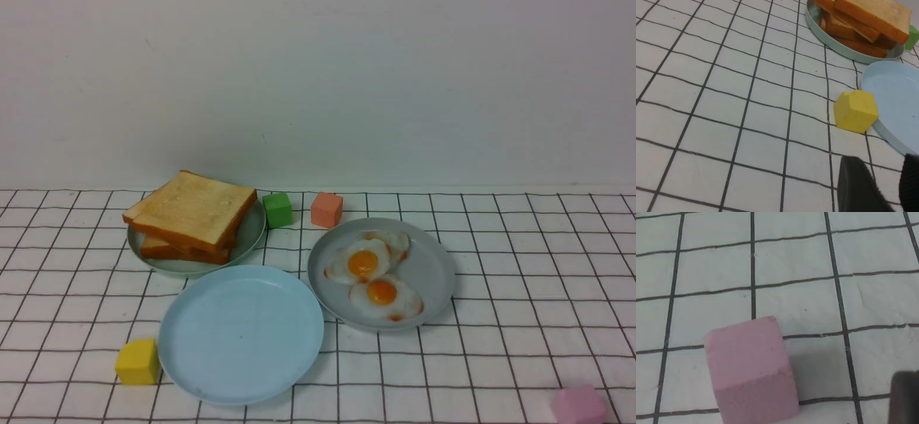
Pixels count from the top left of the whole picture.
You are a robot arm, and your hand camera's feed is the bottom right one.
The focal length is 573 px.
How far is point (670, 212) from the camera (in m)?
0.39
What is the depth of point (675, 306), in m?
0.33
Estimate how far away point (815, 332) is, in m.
0.30
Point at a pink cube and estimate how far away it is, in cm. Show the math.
Pixel: (752, 372)
Edge pixels: (712, 385), (791, 363)
Apparent span = √((791 - 712)² + (385 - 363)²) = 82 px
Physical span ≈ 3.5 cm
Distance from the camera = focal length · physical span / apparent span = 573 · 3.5 / 82 = 24.5 cm
